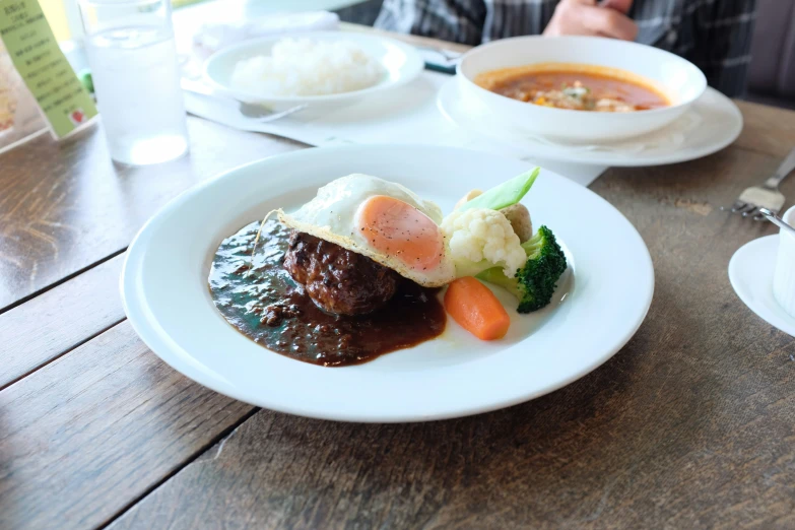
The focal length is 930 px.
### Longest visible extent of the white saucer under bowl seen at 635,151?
8.8 in

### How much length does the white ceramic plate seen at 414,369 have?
11.5 in

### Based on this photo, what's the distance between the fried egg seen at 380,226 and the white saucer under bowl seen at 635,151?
9.3 in

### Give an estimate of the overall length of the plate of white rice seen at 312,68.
7.3 in

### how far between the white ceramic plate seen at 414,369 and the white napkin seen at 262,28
19.7 in

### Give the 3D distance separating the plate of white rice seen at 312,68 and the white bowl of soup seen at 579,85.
8.8 in

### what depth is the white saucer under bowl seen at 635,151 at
26.5 in

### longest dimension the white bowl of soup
8.1 in

